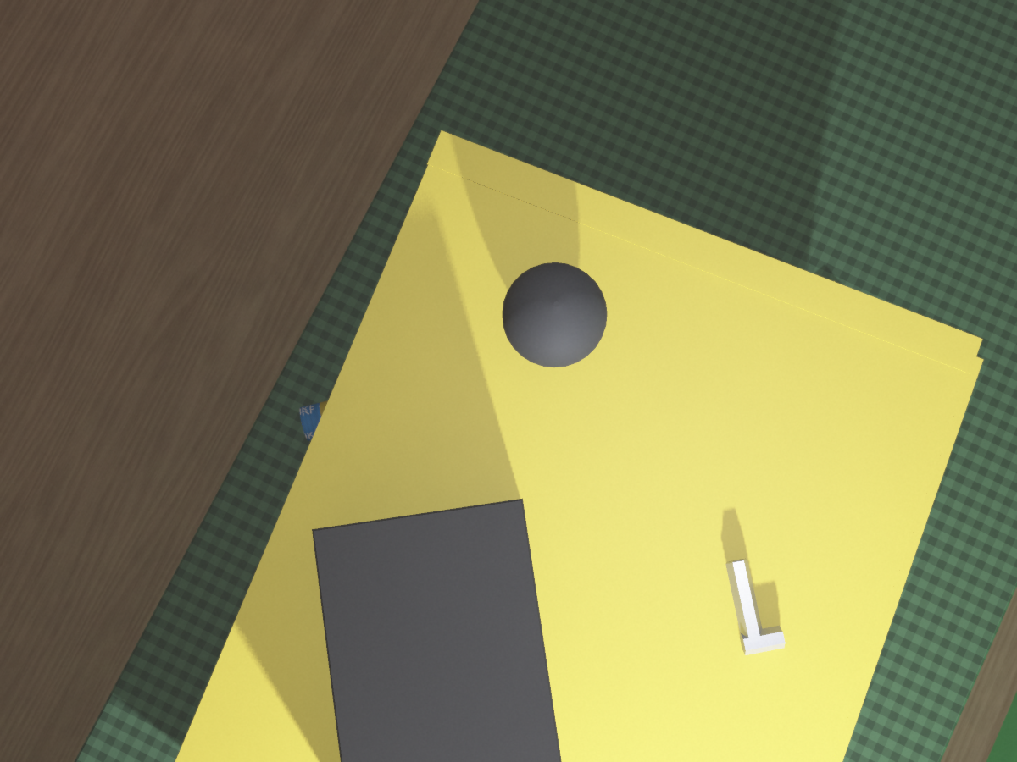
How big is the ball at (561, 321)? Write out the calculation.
True span ≈ 4.3 cm
Opposite edges: (517, 277), (591, 351)
Span in pixels = sqrt((591 - 517)^2 + (351 - 277)^2) = 105 px
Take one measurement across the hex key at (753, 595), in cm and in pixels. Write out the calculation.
True span ≈ 3.9 cm
Opposite edges: (746, 559), (764, 651)
Span in pixels = sqrt((764 - 746)^2 + (651 - 559)^2) = 94 px
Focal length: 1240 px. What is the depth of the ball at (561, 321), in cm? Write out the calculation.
Depth = focal length * true span / span in pixels = 1240 * 4.3 / 105 = 50.8 cm
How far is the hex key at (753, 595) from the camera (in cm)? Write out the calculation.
Depth = focal length * true span / span in pixels = 1240 * 3.9 / 94 = 51.4 cm
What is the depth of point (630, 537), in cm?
53.1
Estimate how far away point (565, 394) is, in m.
0.54
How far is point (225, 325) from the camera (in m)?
1.56
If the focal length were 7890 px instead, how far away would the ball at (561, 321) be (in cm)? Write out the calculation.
Depth = focal length * true span / span in pixels = 7890 * 4.3 / 105 = 323.1 cm
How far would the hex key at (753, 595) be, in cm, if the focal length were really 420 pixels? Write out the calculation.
Depth = focal length * true span / span in pixels = 420 * 3.9 / 94 = 17.4 cm
